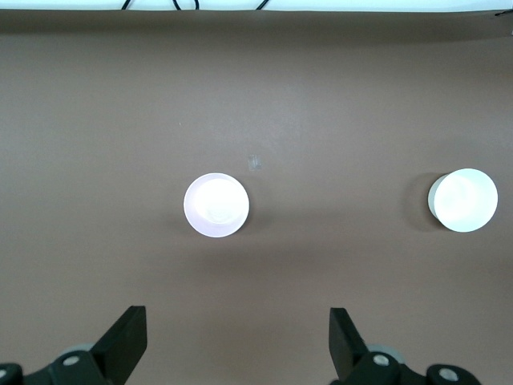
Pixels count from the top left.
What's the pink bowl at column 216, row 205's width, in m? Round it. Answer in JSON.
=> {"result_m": 0.12}
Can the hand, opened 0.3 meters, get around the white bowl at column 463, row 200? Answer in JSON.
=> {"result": true}
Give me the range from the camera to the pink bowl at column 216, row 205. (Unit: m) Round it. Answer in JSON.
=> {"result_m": 0.61}
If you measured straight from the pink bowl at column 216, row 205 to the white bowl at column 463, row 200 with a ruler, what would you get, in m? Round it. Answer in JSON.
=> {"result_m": 0.48}
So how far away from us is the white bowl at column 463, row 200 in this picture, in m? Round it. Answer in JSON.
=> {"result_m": 0.60}
